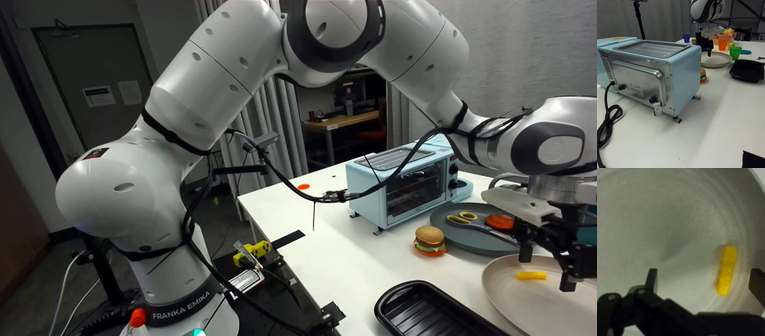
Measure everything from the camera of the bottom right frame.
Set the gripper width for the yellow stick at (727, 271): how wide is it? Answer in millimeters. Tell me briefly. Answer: 12 millimetres
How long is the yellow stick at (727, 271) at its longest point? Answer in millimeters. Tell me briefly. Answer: Roughly 53 millimetres at its longest.
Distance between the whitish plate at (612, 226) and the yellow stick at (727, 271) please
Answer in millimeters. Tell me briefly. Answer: Best guess: 132 millimetres.
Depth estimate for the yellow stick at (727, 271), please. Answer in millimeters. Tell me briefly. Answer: Somewhere near 178 millimetres.
